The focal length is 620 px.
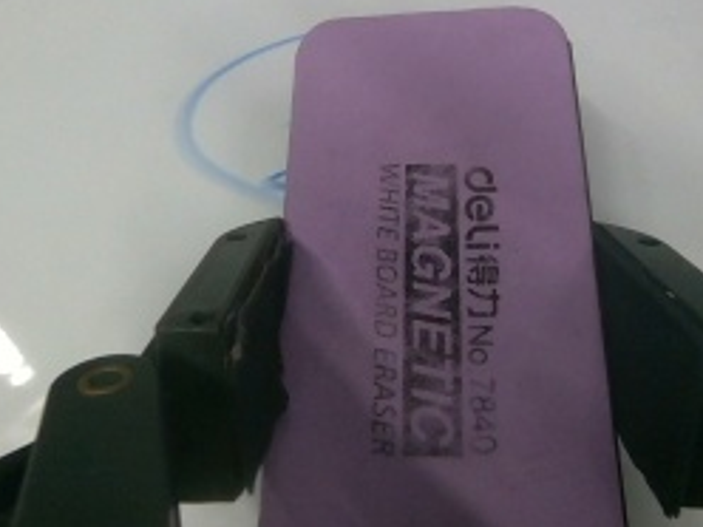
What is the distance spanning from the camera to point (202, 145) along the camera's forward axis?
0.464 feet

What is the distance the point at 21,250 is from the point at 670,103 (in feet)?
0.48

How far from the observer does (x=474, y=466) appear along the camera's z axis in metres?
0.08

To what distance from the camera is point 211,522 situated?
0.11 metres

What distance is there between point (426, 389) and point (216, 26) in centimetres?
11.3

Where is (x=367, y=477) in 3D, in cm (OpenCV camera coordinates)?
(0.2, 2.7, 7.8)

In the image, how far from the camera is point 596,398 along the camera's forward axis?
77 millimetres

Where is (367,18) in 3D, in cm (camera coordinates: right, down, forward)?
(0.3, -4.0, 9.8)

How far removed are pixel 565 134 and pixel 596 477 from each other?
0.05 m

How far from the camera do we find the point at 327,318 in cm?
8.5

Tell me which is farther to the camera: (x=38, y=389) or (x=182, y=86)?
(x=182, y=86)

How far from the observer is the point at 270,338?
80mm

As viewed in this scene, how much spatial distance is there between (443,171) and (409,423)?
3.5 centimetres

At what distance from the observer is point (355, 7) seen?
5.92 inches

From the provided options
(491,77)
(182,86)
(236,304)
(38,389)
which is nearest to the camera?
(236,304)

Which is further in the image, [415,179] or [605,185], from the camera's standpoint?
[605,185]

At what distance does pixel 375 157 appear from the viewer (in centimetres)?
9.0
